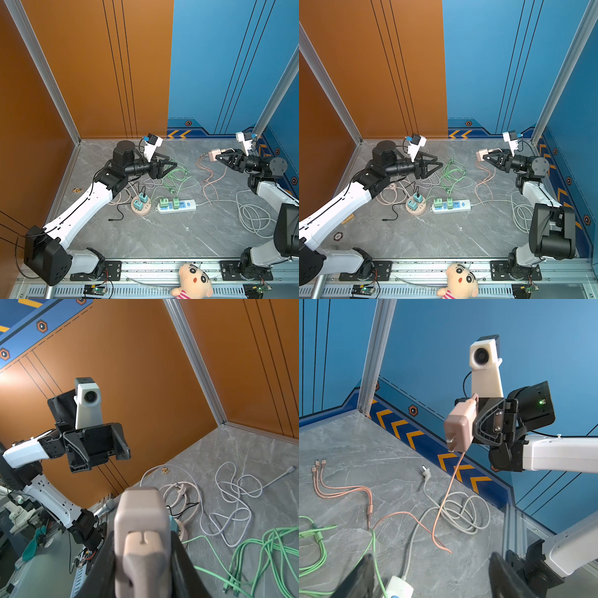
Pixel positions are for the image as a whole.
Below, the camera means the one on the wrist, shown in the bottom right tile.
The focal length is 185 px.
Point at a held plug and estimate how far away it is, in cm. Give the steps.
Position in the image: (460, 426)
Opposite edges: (455, 451), (463, 402)
Apparent size = √((463 − 455)² + (451 − 402)²) = 50 px
Actual size ≈ 5.7 cm
Depth = focal length × actual size / apparent size = 185 × 5.7 / 50 = 21.1 cm
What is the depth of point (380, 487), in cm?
55.0
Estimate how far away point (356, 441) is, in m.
0.641
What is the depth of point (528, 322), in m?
0.521
